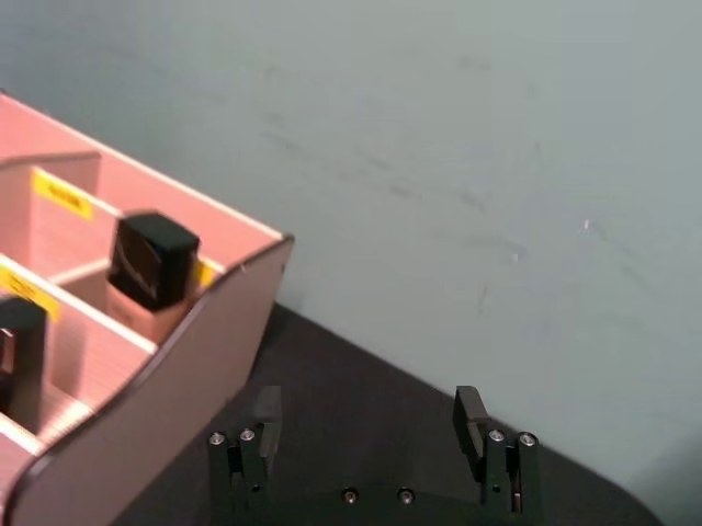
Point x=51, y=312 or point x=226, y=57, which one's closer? point x=51, y=312
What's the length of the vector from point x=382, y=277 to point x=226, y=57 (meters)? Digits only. 0.26
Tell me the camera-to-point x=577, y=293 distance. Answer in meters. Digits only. 0.38
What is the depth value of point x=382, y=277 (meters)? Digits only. 0.43
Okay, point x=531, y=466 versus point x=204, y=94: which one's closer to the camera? point x=531, y=466
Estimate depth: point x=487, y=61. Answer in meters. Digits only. 0.35
